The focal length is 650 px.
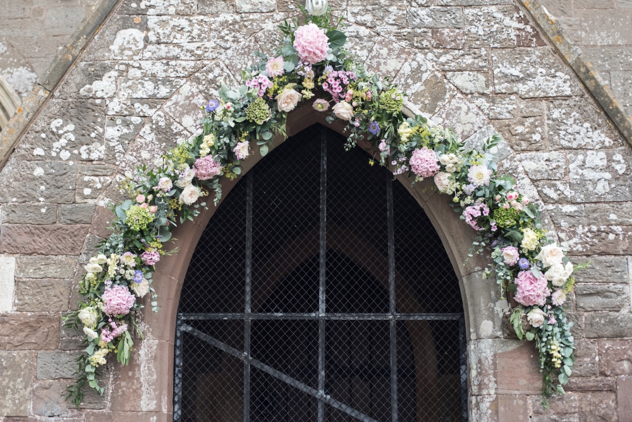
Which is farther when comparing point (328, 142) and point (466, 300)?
point (328, 142)

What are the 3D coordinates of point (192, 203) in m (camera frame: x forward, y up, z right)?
(3.83, 0.04, -0.73)

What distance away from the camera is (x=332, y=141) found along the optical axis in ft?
14.6

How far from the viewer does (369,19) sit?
12.8 feet

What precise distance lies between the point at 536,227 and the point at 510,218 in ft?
0.58

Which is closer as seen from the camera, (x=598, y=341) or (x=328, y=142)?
(x=598, y=341)

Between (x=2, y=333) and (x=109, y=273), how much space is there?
0.77m

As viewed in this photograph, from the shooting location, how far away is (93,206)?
3.83m

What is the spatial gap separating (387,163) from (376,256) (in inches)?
50.0

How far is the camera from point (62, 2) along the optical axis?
18.0ft

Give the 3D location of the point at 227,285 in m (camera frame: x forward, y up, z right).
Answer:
(4.71, -0.54, -0.65)

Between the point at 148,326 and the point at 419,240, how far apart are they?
1.90 metres

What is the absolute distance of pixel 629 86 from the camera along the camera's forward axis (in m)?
5.13

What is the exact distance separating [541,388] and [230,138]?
2221mm

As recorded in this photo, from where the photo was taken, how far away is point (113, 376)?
12.0 ft

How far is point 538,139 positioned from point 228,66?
6.20ft

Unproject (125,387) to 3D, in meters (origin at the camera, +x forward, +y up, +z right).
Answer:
(3.65, -0.99, -1.07)

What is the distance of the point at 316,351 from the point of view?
548cm

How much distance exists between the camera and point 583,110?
379cm

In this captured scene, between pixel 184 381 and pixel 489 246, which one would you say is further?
pixel 184 381

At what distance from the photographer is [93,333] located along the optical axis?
11.6 feet
